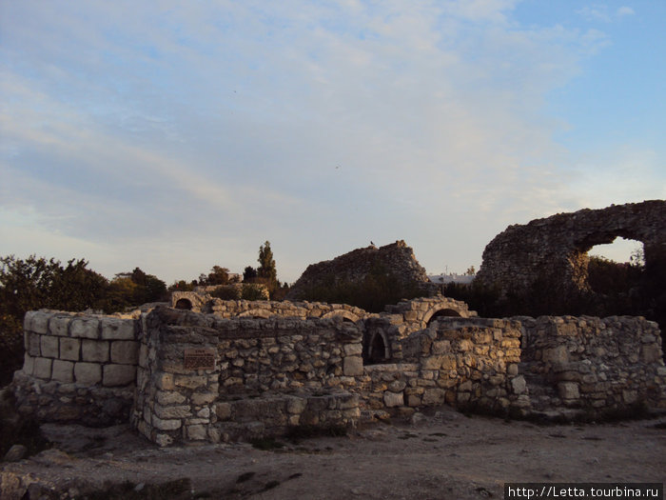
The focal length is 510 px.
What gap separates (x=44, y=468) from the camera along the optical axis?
4.96 metres

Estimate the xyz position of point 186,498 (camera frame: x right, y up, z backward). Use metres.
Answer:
(-1.27, -2.14, -4.39)

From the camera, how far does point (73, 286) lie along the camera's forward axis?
48.8 ft

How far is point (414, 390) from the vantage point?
8.10m

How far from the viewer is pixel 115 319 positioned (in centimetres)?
717

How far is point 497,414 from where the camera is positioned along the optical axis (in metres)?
8.42

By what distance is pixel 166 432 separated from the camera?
585 cm

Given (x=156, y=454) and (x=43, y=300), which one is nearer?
(x=156, y=454)

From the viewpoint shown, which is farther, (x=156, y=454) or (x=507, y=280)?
(x=507, y=280)

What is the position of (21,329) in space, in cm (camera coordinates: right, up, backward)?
(-786, -199, -1284)

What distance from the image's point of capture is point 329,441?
6.46m

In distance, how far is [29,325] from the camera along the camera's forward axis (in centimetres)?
743

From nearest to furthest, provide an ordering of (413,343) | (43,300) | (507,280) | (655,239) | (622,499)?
1. (622,499)
2. (413,343)
3. (43,300)
4. (655,239)
5. (507,280)

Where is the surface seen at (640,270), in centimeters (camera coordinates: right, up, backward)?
(1124, -73, -1859)

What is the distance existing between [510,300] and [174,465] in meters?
17.5

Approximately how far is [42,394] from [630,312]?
16.8 m

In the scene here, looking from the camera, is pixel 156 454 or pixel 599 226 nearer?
pixel 156 454

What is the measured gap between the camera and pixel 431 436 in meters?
6.95

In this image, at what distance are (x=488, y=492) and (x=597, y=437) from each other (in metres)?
4.14

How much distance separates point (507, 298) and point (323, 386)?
15527mm

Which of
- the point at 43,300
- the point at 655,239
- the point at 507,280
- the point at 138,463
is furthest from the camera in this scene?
the point at 507,280

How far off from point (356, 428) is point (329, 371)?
906 millimetres

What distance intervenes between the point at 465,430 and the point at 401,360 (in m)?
2.17
